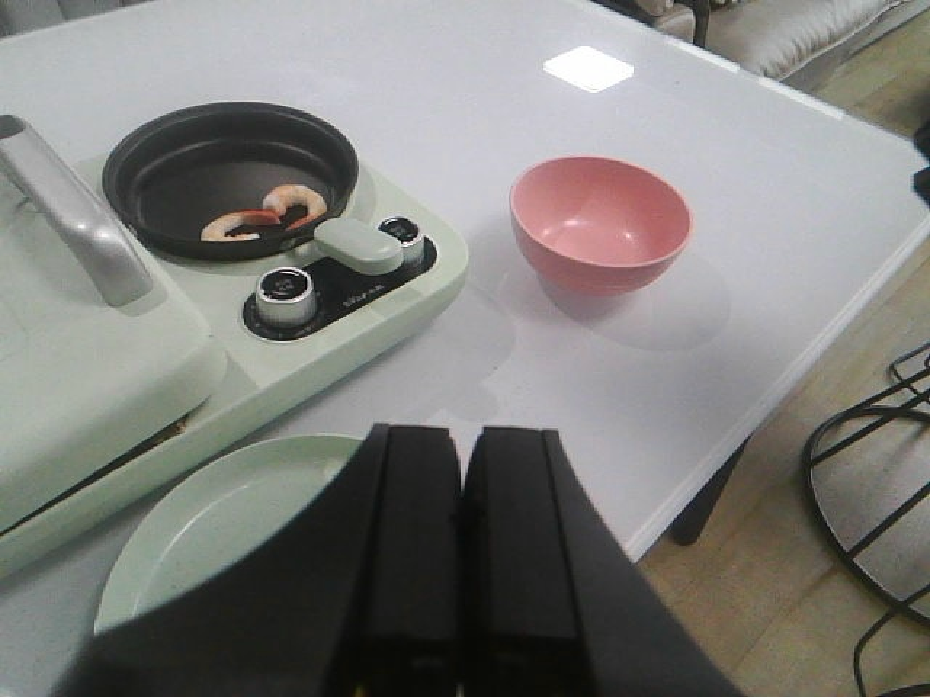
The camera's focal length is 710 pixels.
**Question:** Hooking the shrimp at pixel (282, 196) and towing it rightward across the picture would take it which way, toward the centre or away from the centre?
**Answer:** Toward the centre

**Question:** Swinging the camera right or left would put the shrimp closer to the centre of view. Which is it?
**Answer:** Left

